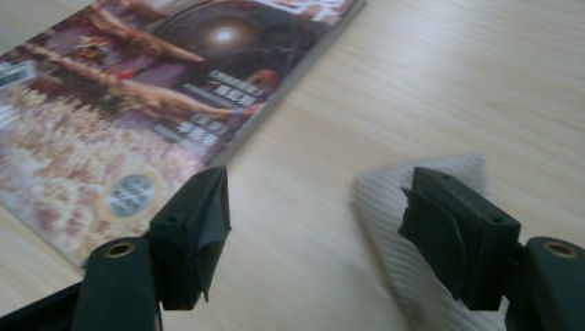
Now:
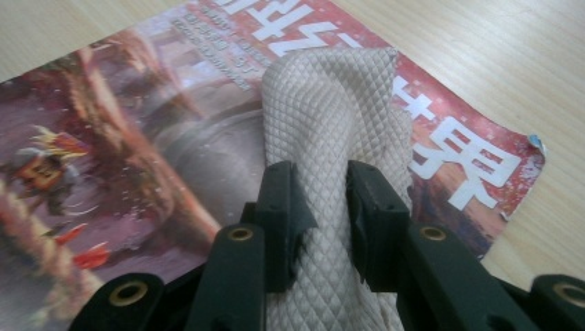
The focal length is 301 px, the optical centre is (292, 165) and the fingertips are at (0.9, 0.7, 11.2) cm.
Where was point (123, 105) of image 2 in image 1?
[122, 20]
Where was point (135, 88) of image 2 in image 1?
[127, 13]
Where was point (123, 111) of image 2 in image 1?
[123, 22]
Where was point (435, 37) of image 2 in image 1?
out of view
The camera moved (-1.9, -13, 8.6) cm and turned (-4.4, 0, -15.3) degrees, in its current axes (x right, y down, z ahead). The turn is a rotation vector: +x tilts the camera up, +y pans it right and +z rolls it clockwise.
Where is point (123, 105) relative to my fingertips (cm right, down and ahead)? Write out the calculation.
Same point in image 1: (122, 20)
Lens distortion: small
Corrected for the turn = (122, 20) rotated by (4.4, 0, 15.3) degrees = (164, -52)
Shift in y = -52 - 105 = -157 px
Pixels from centre = -52 - 165 = -217 px
Depth = (focal length × move down - pixels from centre × move ahead) / shift = (301 × (-13) - (-217) × 8.6) / (-157) = (-3913 - (-1866.2)) / (-157) = -2046.8 / (-157) = 13.0 cm
Right of the camera = (x - centre x) × depth / focal length = (123 - 292) × 13.0 / 301 = -7.3 cm
Down from the camera = (y - centre y) × depth / focal length = (105 - 165) × 13.0 / 301 = -2.6 cm
Offset = (right, down, depth) - fingertips = (-7.3, -2.6, 13.0) - (0.9, 0.7, 11.2) = (-8.2, -3.3, 1.8) cm
If I closed now, would that point be between the fingertips? no
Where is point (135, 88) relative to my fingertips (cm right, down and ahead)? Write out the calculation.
Same point in image 1: (127, 13)
Lens distortion: small
Corrected for the turn = (127, 13) rotated by (4.4, 0, 15.3) degrees = (170, -58)
Shift in y = -58 - 88 = -146 px
Pixels from centre = -58 - 165 = -223 px
Depth = (focal length × move down - pixels from centre × move ahead) / shift = (301 × (-13) - (-223) × 8.6) / (-146) = (-3913 - (-1917.8)) / (-146) = -1995.2 / (-146) = 13.7 cm
Right of the camera = (x - centre x) × depth / focal length = (135 - 292) × 13.7 / 301 = -7.1 cm
Down from the camera = (y - centre y) × depth / focal length = (88 - 165) × 13.7 / 301 = -3.5 cm
Offset = (right, down, depth) - fingertips = (-7.1, -3.5, 13.7) - (0.9, 0.7, 11.2) = (-8.0, -4.2, 2.5) cm
If I closed now, would that point be between the fingertips? no
